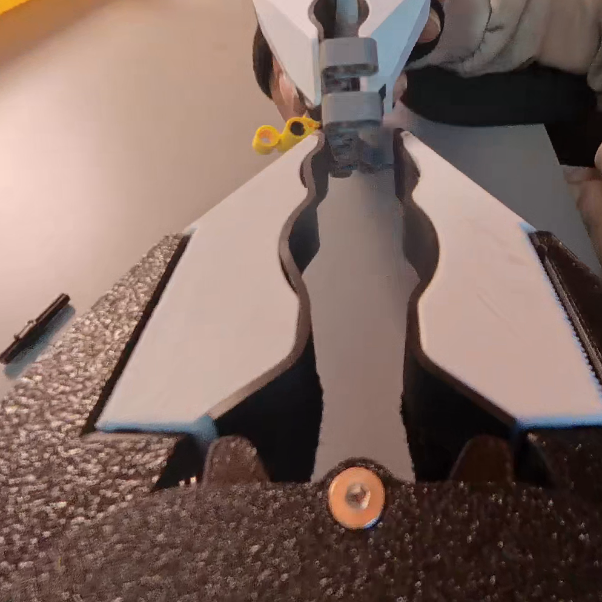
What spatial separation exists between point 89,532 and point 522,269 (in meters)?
0.07

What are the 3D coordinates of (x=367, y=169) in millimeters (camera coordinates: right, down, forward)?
(22, -44, 153)

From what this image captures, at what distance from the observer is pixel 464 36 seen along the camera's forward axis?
279mm

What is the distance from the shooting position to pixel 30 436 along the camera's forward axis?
72 millimetres

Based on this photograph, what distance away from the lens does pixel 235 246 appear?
0.10 meters

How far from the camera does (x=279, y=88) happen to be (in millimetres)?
208

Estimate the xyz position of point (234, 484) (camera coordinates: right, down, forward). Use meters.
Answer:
(-0.007, 0.019, 0.064)

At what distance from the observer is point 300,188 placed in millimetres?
107

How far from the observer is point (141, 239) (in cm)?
24.4

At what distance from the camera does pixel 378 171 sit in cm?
28.4

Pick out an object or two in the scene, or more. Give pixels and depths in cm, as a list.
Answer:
- grey table (9,148): 26.8 cm

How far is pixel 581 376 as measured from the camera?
0.225 feet
